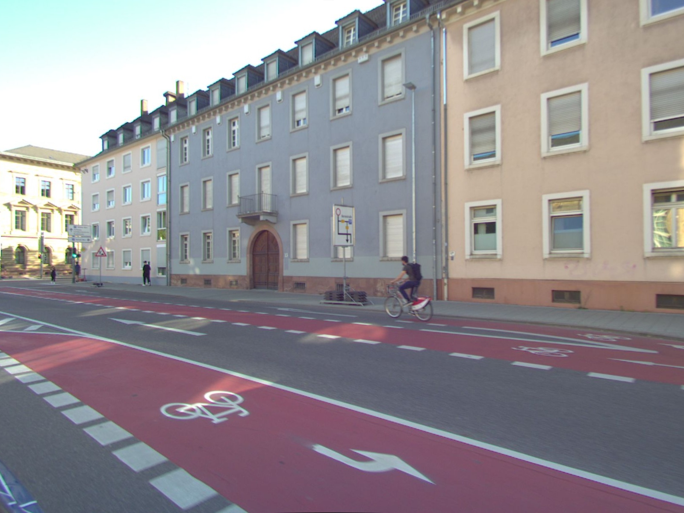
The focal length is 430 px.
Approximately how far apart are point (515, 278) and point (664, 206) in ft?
15.5

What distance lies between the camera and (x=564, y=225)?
48.3 ft

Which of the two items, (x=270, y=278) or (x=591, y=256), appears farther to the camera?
(x=270, y=278)

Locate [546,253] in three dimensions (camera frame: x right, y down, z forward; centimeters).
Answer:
(693, -10, 1463)

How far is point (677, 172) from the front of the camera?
1243 cm

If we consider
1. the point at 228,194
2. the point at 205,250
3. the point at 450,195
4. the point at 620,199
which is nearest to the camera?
the point at 620,199

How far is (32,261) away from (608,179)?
2730 inches

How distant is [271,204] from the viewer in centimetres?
2372

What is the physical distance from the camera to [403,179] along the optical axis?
18.3m

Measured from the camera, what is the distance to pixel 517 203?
1530cm

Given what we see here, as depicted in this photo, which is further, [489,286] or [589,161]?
[489,286]

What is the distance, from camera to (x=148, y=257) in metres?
33.1

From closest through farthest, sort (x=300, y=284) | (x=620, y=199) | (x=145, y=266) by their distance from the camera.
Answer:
(x=620, y=199), (x=300, y=284), (x=145, y=266)

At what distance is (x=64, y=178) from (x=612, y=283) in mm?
71496

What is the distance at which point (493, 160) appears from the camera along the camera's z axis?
1586 centimetres

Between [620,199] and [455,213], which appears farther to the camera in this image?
[455,213]

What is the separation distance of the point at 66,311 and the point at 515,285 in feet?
49.8

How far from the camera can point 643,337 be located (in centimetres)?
891

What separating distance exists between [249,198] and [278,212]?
272cm

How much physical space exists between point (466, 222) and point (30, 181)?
6567 centimetres

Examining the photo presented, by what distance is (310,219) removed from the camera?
21.8m

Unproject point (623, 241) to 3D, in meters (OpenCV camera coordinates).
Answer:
(8.62, -0.45, 13.27)

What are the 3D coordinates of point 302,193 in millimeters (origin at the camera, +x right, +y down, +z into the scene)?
(-2059, -3205, 22121)
